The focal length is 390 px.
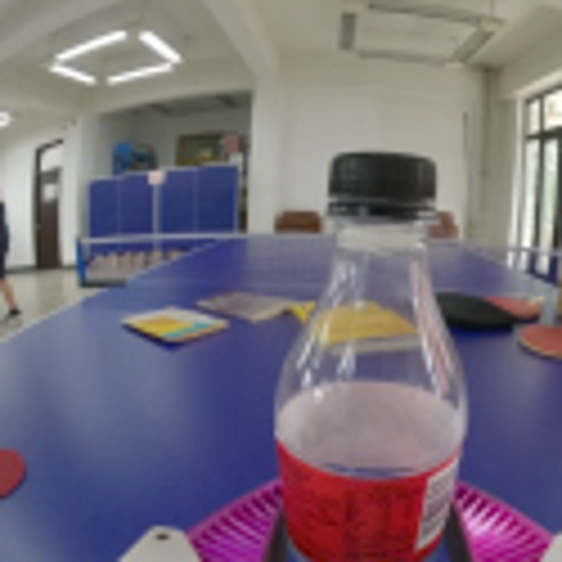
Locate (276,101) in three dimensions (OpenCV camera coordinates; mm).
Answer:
(-201, -2872, 5843)

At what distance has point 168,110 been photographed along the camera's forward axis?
26.946 feet

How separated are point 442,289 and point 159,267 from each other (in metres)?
1.060

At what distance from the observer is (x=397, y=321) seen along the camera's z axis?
11.1 centimetres

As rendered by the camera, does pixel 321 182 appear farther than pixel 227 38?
Yes

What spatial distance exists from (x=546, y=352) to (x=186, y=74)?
7173 millimetres

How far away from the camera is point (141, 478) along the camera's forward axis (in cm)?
31.5

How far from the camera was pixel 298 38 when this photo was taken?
5.287m

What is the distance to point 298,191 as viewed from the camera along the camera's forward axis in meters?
6.427

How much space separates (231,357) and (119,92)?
24.843 ft

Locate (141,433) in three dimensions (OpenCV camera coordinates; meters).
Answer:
(-0.161, 0.159, 0.391)

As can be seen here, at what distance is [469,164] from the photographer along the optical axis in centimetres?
593.6

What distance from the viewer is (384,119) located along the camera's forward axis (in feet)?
19.709

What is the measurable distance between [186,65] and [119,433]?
7.228 metres

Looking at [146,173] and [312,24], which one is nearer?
[312,24]

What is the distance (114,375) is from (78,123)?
25.724 feet

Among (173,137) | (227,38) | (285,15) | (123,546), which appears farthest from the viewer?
(173,137)

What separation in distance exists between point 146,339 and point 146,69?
6.381 meters

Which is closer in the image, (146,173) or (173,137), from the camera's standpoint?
(146,173)

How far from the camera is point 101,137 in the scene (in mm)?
7221

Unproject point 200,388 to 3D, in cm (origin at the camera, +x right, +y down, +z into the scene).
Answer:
(-11.2, 13.8, 50.3)

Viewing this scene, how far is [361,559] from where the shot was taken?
115 mm

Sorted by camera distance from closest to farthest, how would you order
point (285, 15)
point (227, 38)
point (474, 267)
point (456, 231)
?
point (474, 267) < point (285, 15) < point (227, 38) < point (456, 231)
